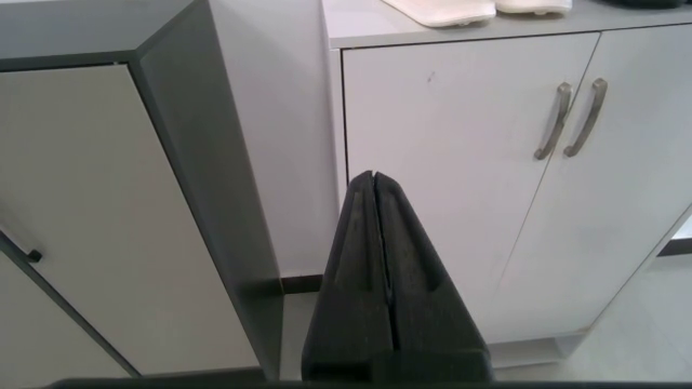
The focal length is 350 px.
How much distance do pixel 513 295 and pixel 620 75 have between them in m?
0.327

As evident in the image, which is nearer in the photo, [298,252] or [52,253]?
[52,253]

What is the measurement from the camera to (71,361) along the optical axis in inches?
20.67

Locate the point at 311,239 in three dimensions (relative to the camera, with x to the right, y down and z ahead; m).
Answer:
(-0.072, 0.085, 0.734)

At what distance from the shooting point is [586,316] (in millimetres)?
580

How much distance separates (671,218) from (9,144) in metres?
0.732

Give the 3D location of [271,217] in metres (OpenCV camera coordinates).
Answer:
(-0.145, 0.037, 0.687)

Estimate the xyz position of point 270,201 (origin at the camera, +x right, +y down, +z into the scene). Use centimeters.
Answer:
(-14.2, 0.6, 66.1)

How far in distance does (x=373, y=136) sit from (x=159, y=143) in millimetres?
196

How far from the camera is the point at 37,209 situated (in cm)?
34.7

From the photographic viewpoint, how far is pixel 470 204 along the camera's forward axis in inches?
15.61

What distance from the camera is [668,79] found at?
12.81 inches

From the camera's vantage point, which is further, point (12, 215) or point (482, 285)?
point (482, 285)

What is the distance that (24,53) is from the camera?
0.273 metres

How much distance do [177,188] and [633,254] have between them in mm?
593

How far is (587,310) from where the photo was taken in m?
0.572

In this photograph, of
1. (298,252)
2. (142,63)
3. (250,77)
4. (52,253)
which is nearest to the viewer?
(142,63)

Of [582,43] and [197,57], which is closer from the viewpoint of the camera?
[582,43]

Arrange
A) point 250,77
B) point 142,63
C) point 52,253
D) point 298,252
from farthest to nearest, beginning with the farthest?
point 298,252 > point 250,77 > point 52,253 > point 142,63

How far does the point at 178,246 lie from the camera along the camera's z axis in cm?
39.7

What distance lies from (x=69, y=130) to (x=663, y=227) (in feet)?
2.235

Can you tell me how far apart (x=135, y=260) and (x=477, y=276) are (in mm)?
430

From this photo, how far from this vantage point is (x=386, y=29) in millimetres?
286
